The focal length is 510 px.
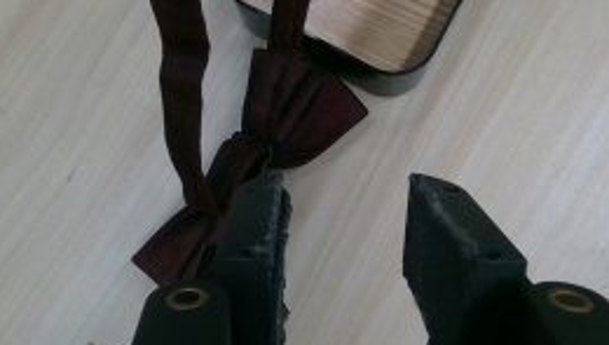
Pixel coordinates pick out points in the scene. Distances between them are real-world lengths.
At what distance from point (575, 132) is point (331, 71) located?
0.114 meters

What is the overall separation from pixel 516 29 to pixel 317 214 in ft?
0.421

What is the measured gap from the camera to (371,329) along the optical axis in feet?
0.719

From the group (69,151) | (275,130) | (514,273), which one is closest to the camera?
(514,273)

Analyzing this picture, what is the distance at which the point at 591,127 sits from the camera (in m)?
0.230

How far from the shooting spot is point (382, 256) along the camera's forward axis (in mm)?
225

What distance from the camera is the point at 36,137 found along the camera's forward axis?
247 millimetres

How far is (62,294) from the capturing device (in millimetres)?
231

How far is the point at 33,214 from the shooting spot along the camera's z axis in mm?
240

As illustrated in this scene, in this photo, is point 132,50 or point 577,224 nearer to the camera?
point 577,224

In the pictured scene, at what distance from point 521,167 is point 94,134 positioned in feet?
0.657

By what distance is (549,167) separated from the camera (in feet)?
0.747

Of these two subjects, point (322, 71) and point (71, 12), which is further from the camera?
point (71, 12)

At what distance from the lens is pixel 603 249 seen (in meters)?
0.219

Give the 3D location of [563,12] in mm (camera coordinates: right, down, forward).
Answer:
(122, -75, 241)

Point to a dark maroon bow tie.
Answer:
[291,116]

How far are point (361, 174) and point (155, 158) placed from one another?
9.7 centimetres

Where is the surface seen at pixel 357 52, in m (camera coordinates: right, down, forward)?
(0.024, -0.055, 0.235)
